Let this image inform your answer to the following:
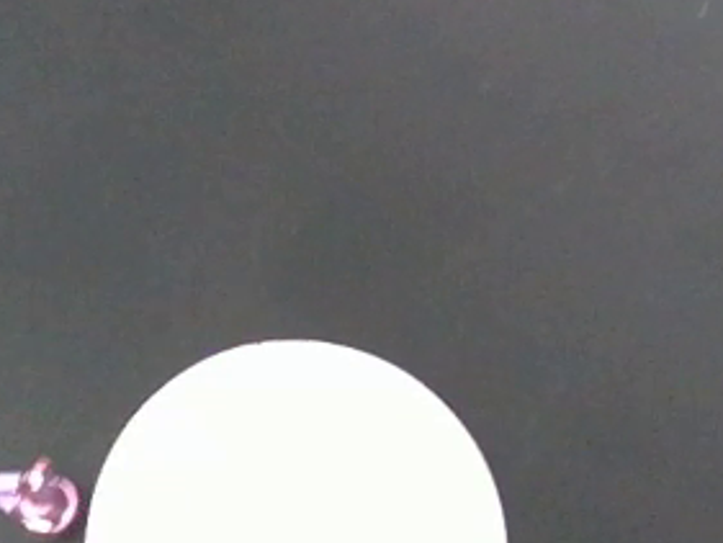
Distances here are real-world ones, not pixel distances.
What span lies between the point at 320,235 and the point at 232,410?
0.952 feet

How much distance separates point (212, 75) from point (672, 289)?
7.35 inches

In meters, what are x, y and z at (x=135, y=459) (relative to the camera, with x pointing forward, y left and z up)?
(0.102, 0.021, -0.018)

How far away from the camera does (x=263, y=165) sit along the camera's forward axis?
16.03 inches

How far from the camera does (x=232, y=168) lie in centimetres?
40.4

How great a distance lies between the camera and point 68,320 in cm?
35.5

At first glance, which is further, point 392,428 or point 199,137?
point 199,137

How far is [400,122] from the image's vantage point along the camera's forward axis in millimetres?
431

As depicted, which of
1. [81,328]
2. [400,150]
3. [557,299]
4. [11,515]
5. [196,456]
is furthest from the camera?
[400,150]

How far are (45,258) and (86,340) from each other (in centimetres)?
3.6

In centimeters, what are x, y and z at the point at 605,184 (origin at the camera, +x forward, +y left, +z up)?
(42.7, -8.9, 3.2)

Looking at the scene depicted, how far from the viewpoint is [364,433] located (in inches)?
4.07

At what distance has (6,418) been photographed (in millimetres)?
330

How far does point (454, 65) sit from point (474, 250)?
93 mm

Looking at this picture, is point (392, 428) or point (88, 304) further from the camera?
point (88, 304)

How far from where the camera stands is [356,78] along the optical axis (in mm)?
441

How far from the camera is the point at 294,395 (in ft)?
0.342

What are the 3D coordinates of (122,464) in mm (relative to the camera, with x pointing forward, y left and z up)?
(103, 23, -18)

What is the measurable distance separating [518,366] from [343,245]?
73 mm

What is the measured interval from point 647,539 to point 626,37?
22.4 centimetres

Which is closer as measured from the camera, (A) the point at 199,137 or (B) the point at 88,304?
(B) the point at 88,304

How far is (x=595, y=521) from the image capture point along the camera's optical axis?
0.343m

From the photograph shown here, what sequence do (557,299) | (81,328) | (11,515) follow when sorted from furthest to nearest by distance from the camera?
(557,299) > (81,328) > (11,515)
